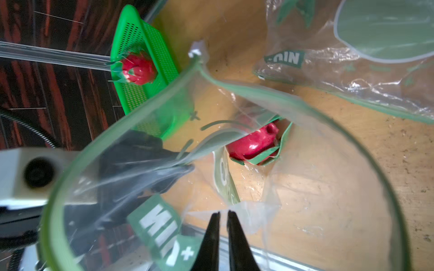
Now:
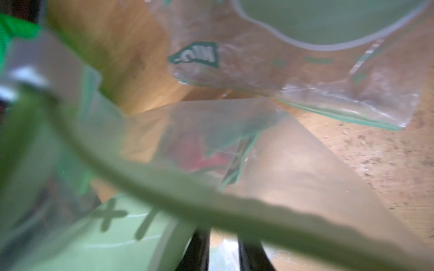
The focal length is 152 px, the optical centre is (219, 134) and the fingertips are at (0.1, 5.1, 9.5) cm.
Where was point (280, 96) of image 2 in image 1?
[343, 92]
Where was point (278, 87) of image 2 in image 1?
[345, 85]
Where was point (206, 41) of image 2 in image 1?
[296, 50]
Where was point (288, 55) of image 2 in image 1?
[357, 64]
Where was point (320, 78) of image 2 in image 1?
[379, 81]
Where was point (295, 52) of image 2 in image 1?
[363, 62]
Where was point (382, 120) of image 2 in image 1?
[420, 114]
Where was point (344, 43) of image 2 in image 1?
[400, 59]
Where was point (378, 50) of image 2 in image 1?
[422, 65]
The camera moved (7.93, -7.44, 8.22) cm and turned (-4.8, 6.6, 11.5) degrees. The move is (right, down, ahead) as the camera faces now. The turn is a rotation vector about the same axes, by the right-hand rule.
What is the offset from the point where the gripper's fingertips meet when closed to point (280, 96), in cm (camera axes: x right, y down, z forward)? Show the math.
Same point in image 1: (343, 92)
Lens distortion: small
Corrected for the turn = (343, 92) rotated by (4.8, -6.6, -11.5) degrees = (308, 61)
Parallax in y = 61 - 96 = -35 px
Pixels from centre = 61 - 134 = -73 px
Depth = (focal length · move down - pixels from centre · move ahead) / parallax = (152 · (-7.44) - (-73) · 8.22) / (-35) = (-1130.88 - (-600.06)) / (-35) = -530.82 / (-35) = 15.2 cm
Right of the camera ≈ 6.0 cm
Down from the camera ≈ -3.5 cm
Offset = (right, down, depth) - fingertips = (6.0, -3.5, 15.2) - (0.1, 5.1, 9.5) = (5.9, -8.6, 5.7) cm
Would closing now pinch that exact spot? no
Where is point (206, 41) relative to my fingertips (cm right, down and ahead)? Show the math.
Same point in image 1: (296, 50)
Lens distortion: small
Corrected for the turn = (296, 50) rotated by (4.8, -6.6, -11.5) degrees = (259, 24)
Parallax in x = 259 - 206 = 53 px
Pixels from centre = 259 - 219 = 40 px
Depth = (focal length · move right - pixels from centre · move ahead) / parallax = (152 · 7.93 - 40 · 8.22) / 53 = (1205.36 - 328.8) / 53 = 876.56 / 53 = 16.5 cm
Right of the camera ≈ -1.5 cm
Down from the camera ≈ -9.3 cm
Offset = (right, down, depth) - fingertips = (-1.5, -9.3, 16.5) - (0.1, 5.1, 9.5) = (-1.6, -14.4, 7.0) cm
Would closing now pinch that exact spot? no
